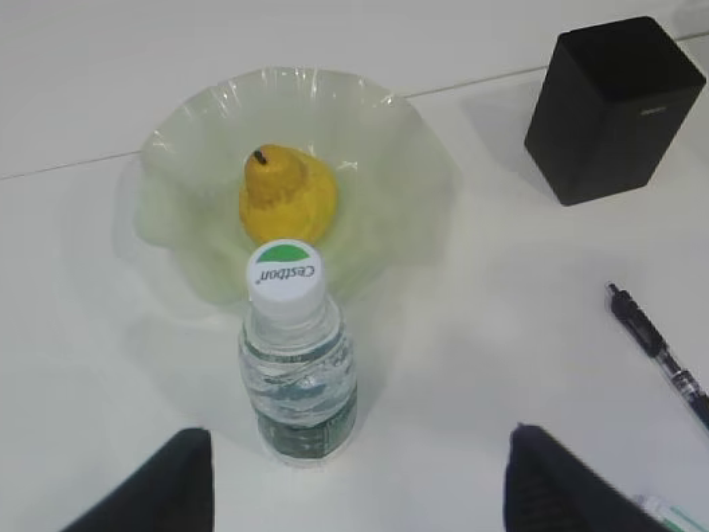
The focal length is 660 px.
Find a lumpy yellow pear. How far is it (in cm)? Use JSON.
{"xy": [286, 199], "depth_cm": 43.2}
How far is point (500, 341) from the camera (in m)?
0.45
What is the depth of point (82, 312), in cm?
46.0
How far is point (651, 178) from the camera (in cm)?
52.2
